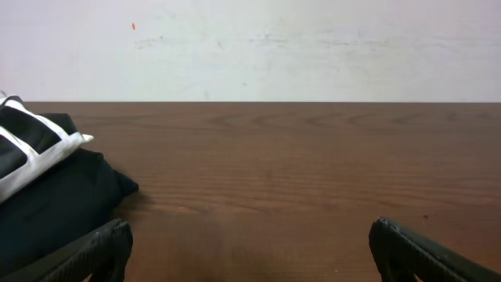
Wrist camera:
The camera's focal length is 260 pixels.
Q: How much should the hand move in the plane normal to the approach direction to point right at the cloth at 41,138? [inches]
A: Go 7.2 inches to the left and 0.8 inches down.
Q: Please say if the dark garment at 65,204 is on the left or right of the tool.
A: My answer: left.
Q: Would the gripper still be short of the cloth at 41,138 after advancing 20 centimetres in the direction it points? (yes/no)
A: no
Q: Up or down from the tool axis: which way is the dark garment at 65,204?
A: You'd move down.
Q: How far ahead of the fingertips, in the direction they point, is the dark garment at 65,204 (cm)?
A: About 10.0 centimetres, forward only.
